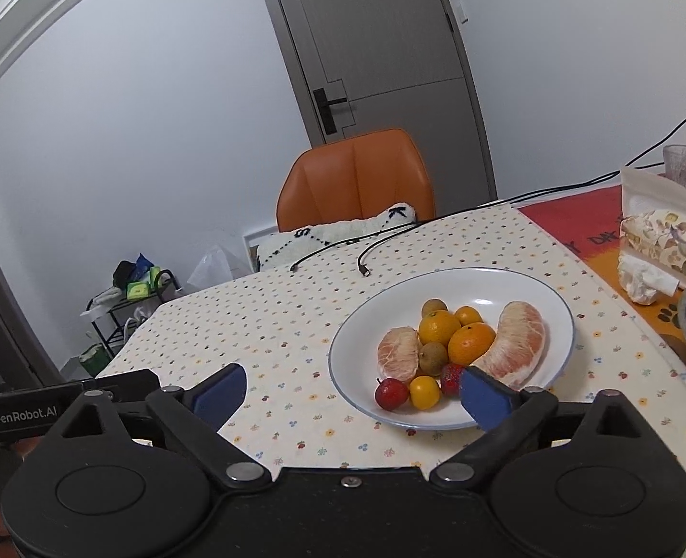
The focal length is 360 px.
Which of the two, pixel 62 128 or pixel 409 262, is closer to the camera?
pixel 409 262

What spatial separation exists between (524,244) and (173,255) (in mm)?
1941

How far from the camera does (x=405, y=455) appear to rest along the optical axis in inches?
9.19

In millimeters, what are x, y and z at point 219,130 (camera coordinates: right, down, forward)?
(-642, -767, 1664)

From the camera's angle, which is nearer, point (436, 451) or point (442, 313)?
point (436, 451)

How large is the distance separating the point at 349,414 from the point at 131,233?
6.768ft

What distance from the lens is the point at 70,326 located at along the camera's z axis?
6.973 ft

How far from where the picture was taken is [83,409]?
0.226ft

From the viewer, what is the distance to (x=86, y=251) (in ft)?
6.216

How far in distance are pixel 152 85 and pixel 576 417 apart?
211.1cm

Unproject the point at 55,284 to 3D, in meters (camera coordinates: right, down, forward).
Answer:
(-2.084, 0.035, 1.979)

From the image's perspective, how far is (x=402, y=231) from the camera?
622 mm

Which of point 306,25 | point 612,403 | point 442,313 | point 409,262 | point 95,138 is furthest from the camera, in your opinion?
point 95,138

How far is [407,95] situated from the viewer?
1.610 meters

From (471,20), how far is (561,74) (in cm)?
69.3

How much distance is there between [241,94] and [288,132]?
1.061 feet

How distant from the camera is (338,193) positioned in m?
1.047

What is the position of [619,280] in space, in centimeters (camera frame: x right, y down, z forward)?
(29.4, 0.1, 29.9)

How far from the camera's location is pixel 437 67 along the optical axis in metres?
1.543

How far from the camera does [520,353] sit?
242mm

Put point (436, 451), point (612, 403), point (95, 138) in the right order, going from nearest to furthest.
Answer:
point (612, 403)
point (436, 451)
point (95, 138)

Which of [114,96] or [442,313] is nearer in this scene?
[442,313]

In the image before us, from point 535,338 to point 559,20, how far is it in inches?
42.26
